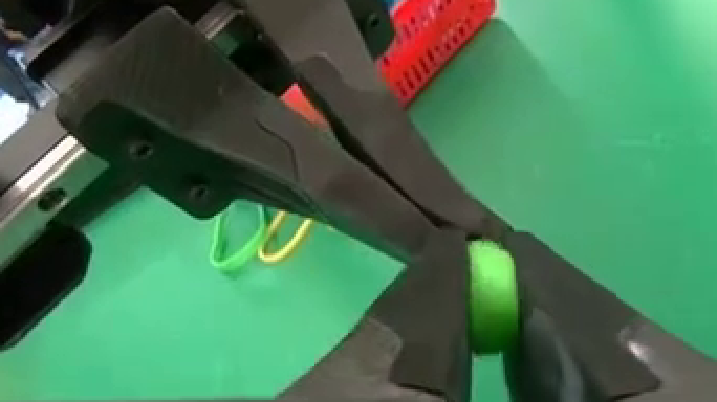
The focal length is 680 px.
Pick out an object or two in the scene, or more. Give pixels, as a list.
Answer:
- green band [493,289]

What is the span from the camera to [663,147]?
0.27 meters

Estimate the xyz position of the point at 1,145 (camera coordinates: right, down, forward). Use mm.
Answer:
(-77, -12, 153)

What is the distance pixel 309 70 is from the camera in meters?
0.13

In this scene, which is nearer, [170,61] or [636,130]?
[170,61]

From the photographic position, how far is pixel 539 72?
0.36 m

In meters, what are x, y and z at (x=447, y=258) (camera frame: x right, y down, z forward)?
(0.012, 0.008, 0.093)

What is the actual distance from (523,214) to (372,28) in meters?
0.15

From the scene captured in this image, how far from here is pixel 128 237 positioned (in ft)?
1.59

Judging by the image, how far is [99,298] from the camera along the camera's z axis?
0.45 m

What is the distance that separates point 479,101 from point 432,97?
0.04 meters

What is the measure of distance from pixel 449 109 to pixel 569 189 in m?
0.11

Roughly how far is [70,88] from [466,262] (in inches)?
3.18

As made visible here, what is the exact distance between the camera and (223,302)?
374mm

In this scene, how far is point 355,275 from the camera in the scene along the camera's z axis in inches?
12.95

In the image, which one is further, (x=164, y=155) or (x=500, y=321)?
(x=164, y=155)

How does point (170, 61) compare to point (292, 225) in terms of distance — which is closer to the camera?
point (170, 61)

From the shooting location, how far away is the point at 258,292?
362 millimetres
